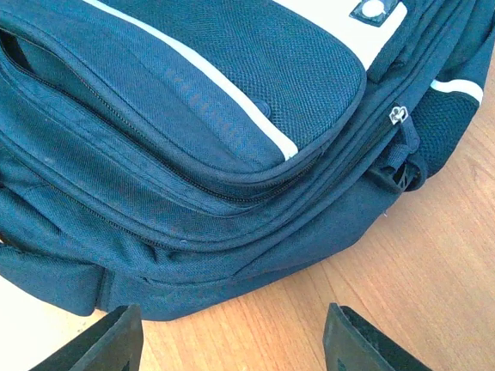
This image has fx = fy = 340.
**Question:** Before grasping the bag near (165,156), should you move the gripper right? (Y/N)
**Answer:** N.

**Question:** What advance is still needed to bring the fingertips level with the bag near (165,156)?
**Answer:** 3.6 inches or so.

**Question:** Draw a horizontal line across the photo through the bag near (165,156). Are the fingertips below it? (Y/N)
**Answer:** Y.

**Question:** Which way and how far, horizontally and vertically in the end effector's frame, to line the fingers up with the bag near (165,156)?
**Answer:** You'd move 1.4 inches left and 0.8 inches up.

